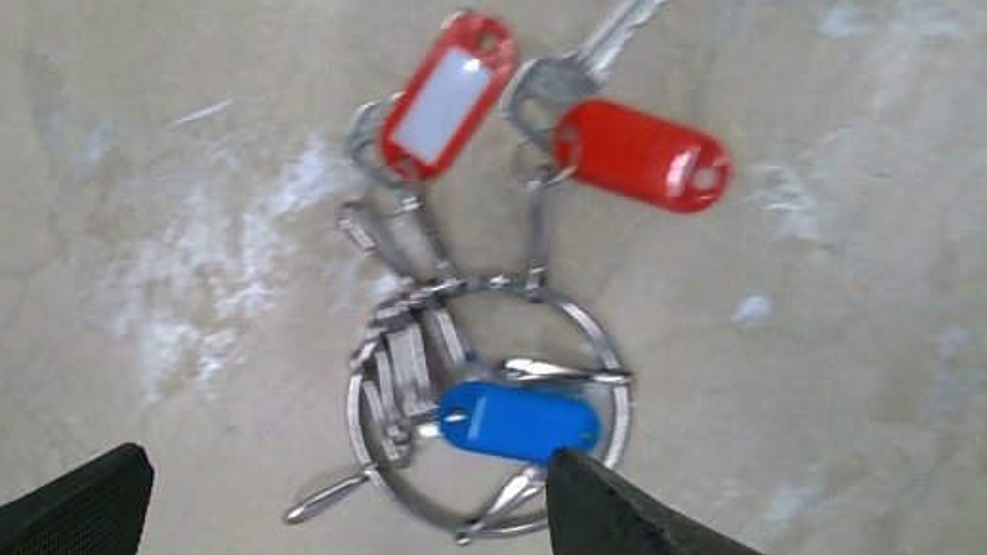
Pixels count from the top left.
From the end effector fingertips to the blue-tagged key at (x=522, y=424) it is eight centimetres.
